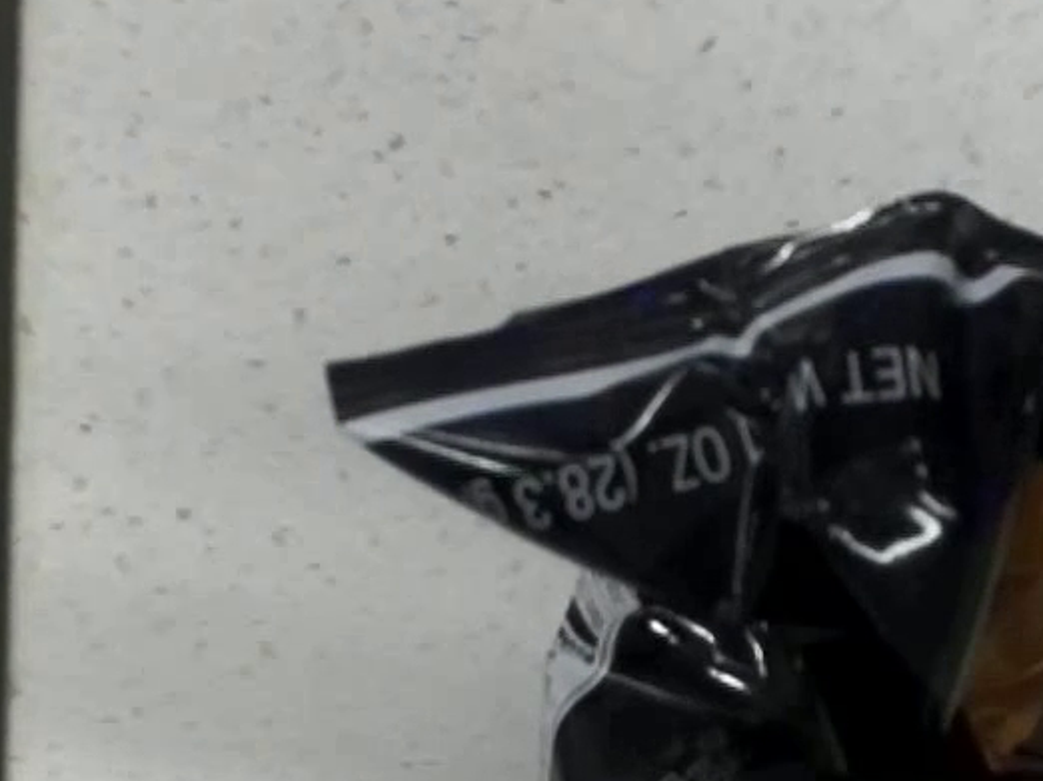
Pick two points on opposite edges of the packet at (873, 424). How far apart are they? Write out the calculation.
Actual span ≈ 4.9 cm
Edges: (818, 231), (958, 723)
Apparent span = √((958 − 818)² + (723 − 231)²) = 512 px
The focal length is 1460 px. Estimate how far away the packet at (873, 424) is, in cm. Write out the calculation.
Distance = focal length × actual span ÷ apparent span = 1460 × 4.9 ÷ 512 = 14.0 cm
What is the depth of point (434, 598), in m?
0.335
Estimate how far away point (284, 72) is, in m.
0.286
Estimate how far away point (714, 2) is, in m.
0.282
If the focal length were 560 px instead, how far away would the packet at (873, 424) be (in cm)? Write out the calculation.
Distance = focal length × actual span ÷ apparent span = 560 × 4.9 ÷ 512 = 5.4 cm
